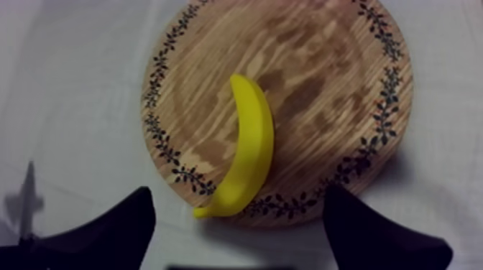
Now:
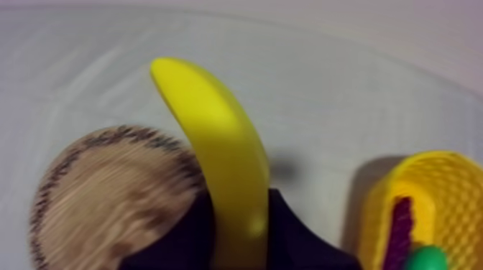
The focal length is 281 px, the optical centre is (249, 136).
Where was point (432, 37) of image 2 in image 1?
out of view
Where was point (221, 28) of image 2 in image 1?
out of view
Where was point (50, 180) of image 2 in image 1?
[164, 46]
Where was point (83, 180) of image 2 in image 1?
[205, 31]
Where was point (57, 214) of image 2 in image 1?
[177, 75]
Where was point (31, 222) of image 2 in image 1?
[143, 99]
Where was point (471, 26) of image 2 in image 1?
out of view
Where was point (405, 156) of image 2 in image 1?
out of view
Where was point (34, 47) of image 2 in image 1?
out of view
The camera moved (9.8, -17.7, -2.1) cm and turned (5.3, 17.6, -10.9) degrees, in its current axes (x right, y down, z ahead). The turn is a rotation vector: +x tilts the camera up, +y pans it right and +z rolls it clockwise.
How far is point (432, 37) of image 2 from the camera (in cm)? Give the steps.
Match in image 1: out of view, so can't triangulate
Depth ≈ 34.0 cm
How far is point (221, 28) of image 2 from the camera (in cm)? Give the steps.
Match in image 1: out of view, so can't triangulate
Depth ≈ 41.4 cm
